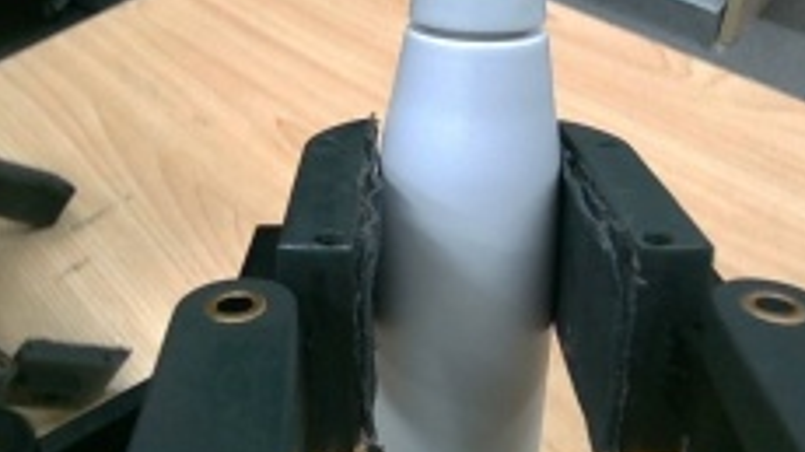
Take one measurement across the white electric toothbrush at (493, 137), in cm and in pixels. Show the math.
True size ≈ 2.1 cm
Opposite edges: (382, 133), (557, 140)
Apparent size = sqrt((557 - 382)^2 + (140 - 133)^2) = 175 px
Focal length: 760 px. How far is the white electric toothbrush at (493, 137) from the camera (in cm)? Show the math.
Distance = focal length * true size / apparent size = 760 * 2.1 / 175 = 9.1 cm
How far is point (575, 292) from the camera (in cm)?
8.9
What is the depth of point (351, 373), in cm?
7.7
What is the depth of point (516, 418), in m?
0.097
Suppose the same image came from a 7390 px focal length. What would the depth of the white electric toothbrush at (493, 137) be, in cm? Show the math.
Distance = focal length * true size / apparent size = 7390 * 2.1 / 175 = 88.7 cm
